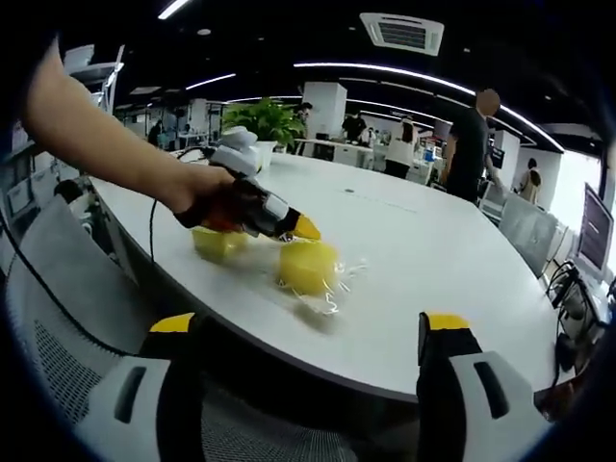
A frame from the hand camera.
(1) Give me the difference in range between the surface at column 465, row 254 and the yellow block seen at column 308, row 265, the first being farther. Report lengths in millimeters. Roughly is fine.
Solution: 130
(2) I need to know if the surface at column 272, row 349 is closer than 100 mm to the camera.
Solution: No
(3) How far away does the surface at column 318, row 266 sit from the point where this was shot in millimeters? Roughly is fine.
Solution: 250
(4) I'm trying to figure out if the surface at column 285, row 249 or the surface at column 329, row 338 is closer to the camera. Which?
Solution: surface at column 329, row 338
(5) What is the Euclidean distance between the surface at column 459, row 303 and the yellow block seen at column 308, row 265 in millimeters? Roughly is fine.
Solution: 253
